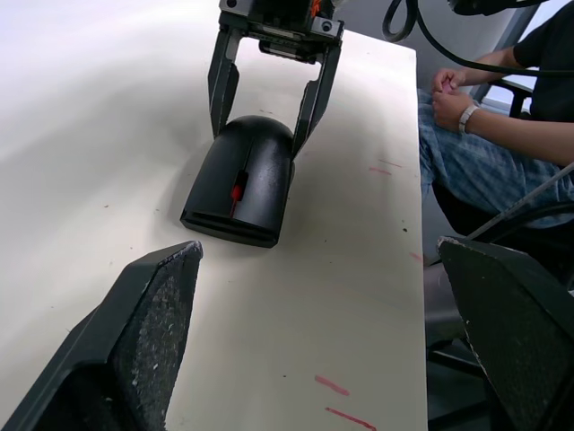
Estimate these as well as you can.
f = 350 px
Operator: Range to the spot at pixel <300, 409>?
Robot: about 5.7 inches
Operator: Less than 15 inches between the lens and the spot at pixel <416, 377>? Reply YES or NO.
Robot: YES
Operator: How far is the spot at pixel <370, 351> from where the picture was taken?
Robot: about 6.7 inches
